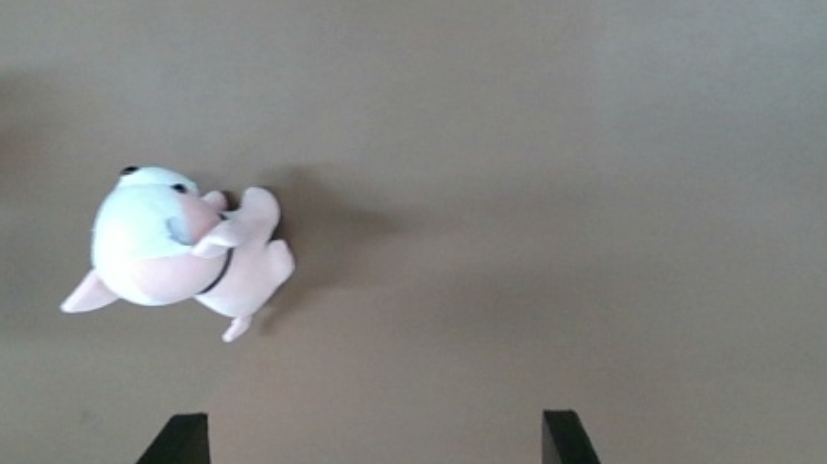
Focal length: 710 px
fingertips to the toy located at [172, 246]: 42 centimeters
